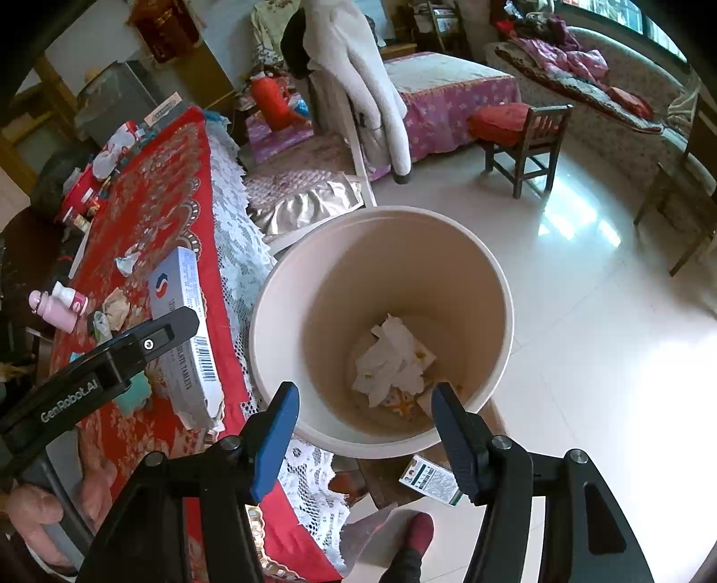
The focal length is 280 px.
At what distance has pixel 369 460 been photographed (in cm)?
42.9

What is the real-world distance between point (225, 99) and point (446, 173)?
2.20m

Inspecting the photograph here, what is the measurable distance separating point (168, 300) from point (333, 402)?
272mm

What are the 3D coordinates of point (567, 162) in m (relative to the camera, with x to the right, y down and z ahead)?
(1.218, -0.921, 1.090)

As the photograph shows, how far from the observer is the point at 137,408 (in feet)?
0.75

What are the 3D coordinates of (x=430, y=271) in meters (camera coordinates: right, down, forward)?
(0.091, -0.061, 0.347)

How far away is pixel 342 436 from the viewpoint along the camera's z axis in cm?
23.7

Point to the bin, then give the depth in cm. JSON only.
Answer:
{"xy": [489, 278], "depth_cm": 24.4}

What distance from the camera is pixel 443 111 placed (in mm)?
1044

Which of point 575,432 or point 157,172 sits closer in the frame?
point 157,172

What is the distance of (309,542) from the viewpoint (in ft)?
0.55

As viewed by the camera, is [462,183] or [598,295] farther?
[462,183]

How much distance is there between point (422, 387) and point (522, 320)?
2.165ft

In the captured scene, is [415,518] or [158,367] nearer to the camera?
[158,367]

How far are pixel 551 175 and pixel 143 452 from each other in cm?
163.3

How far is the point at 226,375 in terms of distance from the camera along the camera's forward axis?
9.29 inches

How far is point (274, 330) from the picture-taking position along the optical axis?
0.31m

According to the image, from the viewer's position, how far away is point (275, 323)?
310mm
